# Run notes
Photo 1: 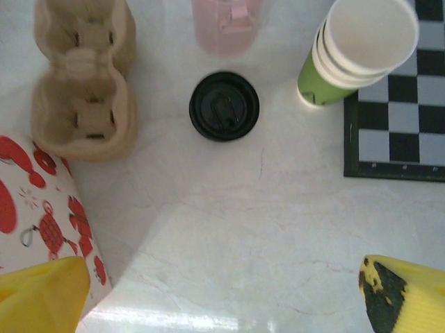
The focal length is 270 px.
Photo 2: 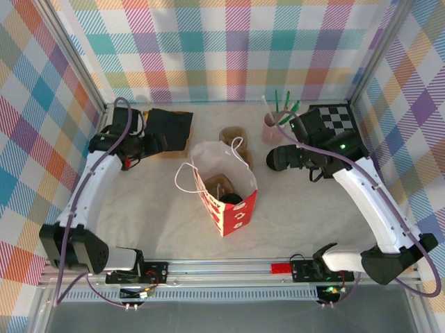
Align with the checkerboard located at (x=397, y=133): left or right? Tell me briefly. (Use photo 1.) Right, as far as I can tell.
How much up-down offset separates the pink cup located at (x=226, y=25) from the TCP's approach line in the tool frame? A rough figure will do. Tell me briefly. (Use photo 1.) About 8 centimeters up.
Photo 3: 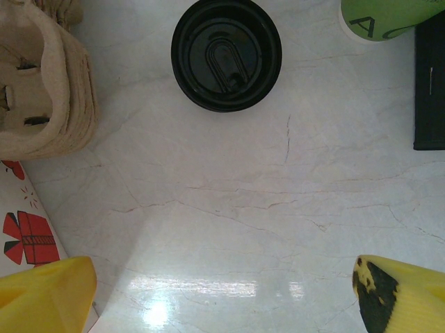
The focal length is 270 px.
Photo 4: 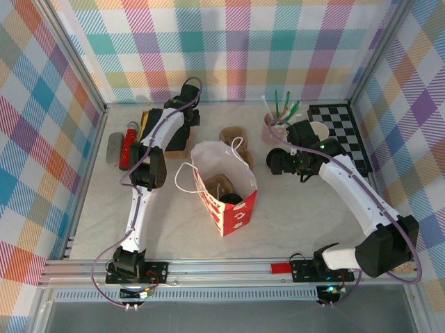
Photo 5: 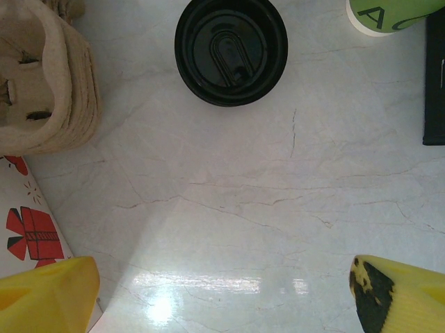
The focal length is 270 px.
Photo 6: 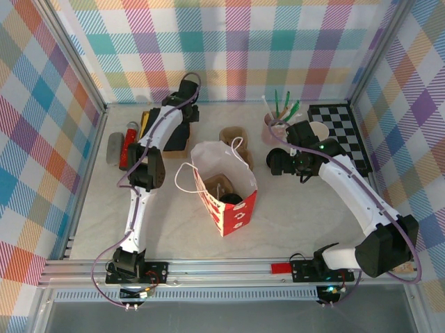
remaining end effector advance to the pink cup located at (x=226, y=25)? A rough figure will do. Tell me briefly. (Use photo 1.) About 31 centimeters along the axis.
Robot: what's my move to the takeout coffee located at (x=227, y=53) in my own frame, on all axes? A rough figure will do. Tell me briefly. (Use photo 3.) It's 0 centimeters right, 6 centimeters up and 19 centimeters forward.
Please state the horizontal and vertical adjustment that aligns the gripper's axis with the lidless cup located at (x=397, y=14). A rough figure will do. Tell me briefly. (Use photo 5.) Correction is 13 centimeters right and 9 centimeters up.
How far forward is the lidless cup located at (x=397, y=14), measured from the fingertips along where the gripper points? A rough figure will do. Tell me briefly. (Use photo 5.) 16 centimeters more.
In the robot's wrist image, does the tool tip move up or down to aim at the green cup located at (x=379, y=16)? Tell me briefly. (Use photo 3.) Up, as the camera sees it.
